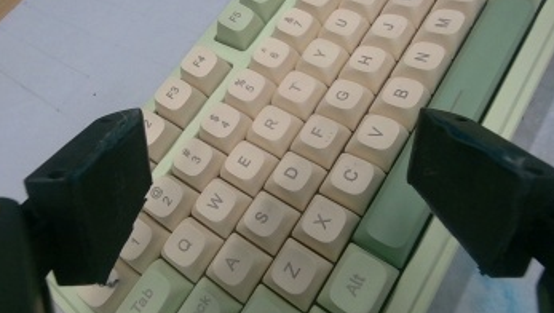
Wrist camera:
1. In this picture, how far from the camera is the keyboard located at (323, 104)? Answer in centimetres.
13.8 cm.
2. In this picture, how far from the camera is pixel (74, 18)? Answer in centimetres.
27.0 cm.
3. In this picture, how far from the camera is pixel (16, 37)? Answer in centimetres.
27.9 cm.
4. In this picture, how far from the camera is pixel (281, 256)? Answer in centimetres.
11.6 cm.
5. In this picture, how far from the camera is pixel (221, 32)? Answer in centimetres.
16.4 cm.
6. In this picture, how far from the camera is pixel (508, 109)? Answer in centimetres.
12.9 cm.
